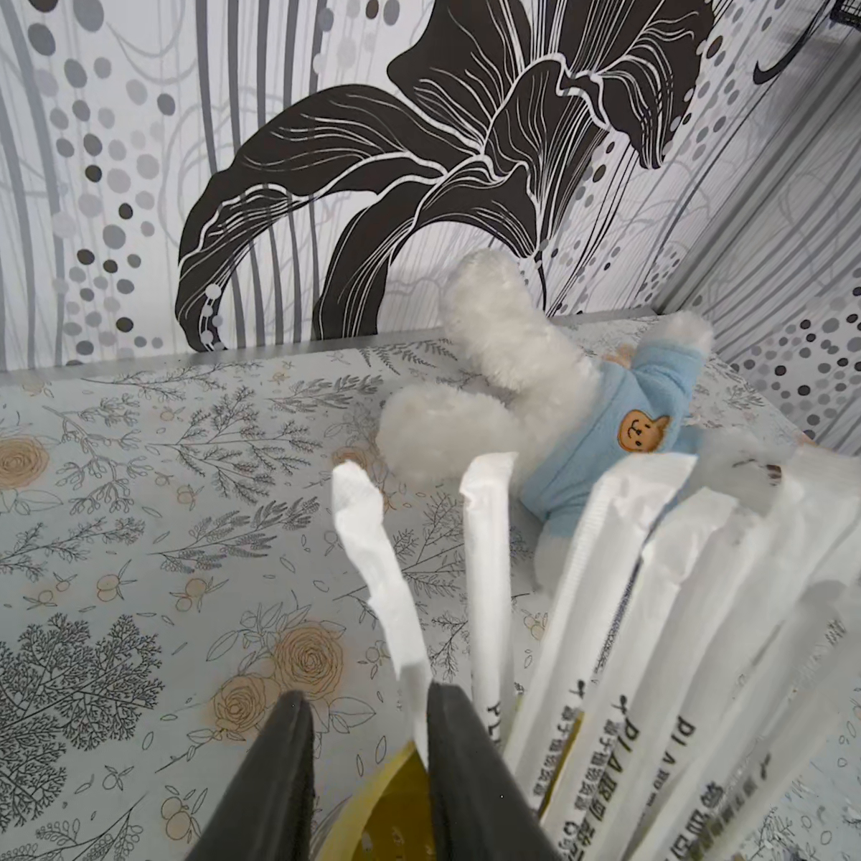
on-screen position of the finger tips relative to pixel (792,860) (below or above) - above
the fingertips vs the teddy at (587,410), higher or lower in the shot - lower
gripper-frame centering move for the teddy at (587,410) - right: 15.7 centimeters, down: 5.4 centimeters
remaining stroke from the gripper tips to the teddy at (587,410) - 25.0 centimeters
